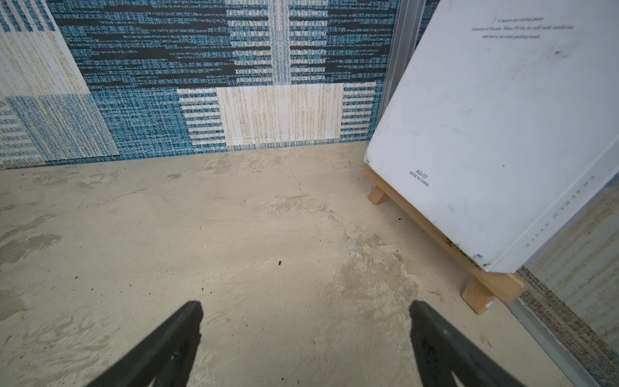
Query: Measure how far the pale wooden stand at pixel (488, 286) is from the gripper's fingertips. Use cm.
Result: 17.1cm.
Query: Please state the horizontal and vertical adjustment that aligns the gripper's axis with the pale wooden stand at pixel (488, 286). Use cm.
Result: Right by 14.8cm and down by 5.6cm.
